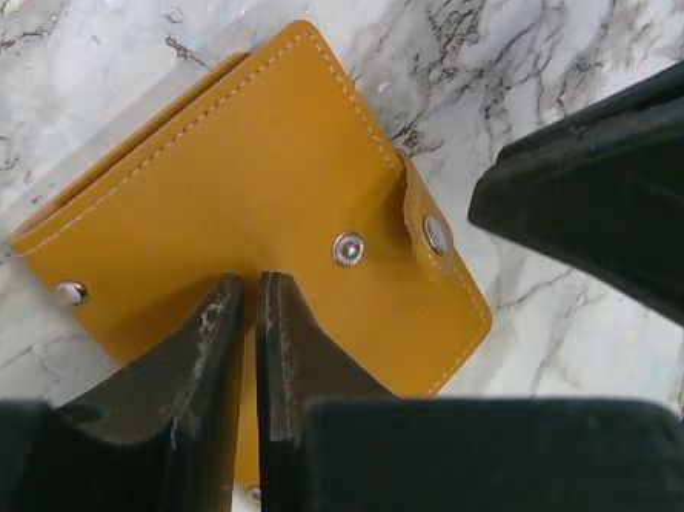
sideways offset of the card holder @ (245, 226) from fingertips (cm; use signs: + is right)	-0.2
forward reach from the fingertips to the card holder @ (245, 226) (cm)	1.1
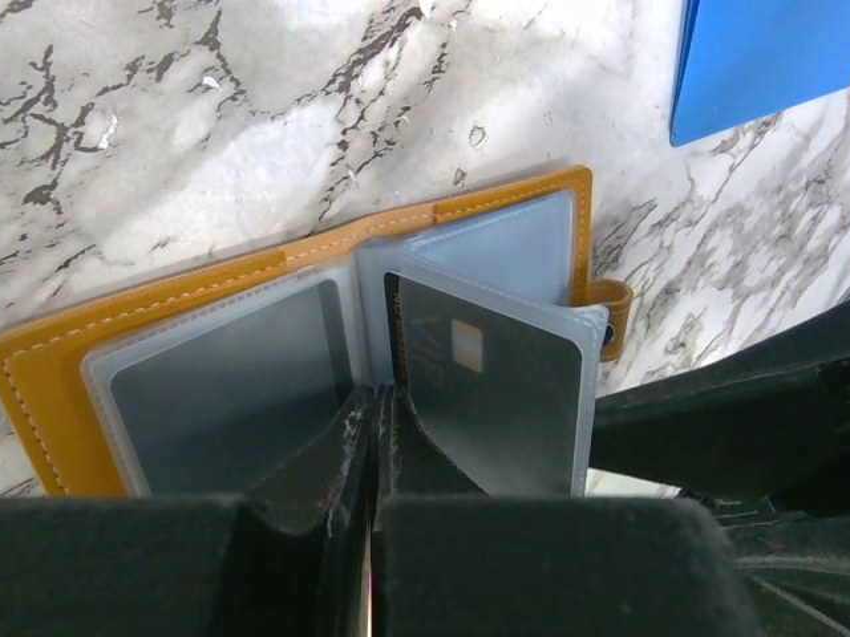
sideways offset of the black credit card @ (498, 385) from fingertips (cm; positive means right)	+2.6
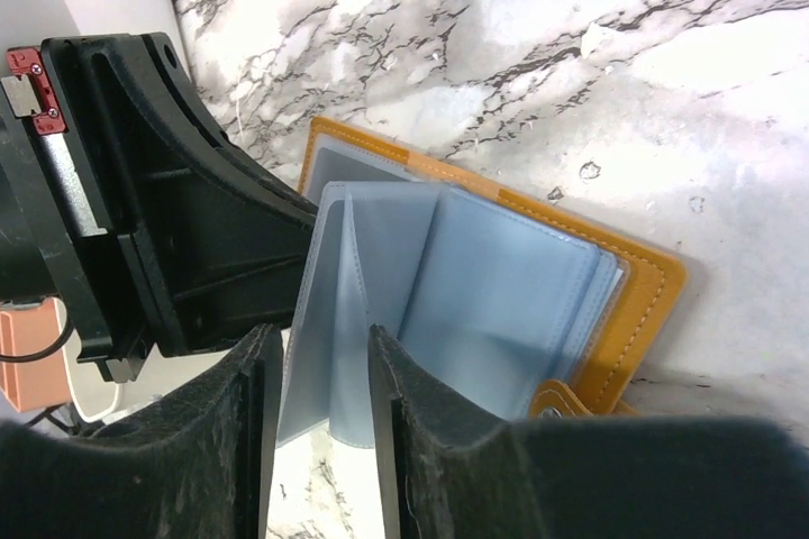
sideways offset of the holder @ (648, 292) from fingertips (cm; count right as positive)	+8.6
